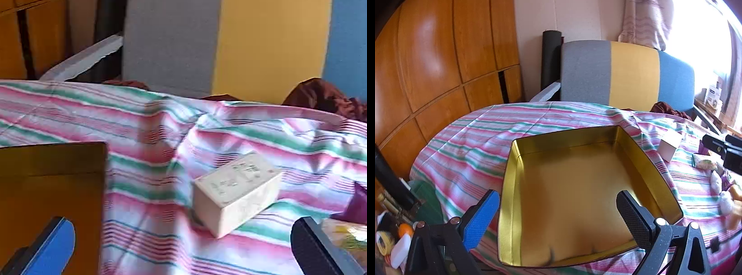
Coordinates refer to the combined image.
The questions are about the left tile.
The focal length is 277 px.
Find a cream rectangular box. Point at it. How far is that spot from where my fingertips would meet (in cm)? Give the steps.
Where the fingertips would meet: at (184, 212), depth ≈ 12.9 cm
Cream rectangular box: at (235, 191), depth ≈ 27.6 cm
Ahead = object depth − fingertip depth = 27.6 − 12.9 = 14.7 cm
Right of the fingertips ≈ 5.4 cm
Down from the fingertips ≈ 2.0 cm
Total distance = √(ahead² + right² + down²) = √(14.7² + 5.4² + 2.0²) = 15.8 cm
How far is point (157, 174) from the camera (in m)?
0.363
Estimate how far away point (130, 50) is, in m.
1.039
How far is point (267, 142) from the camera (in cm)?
42.4
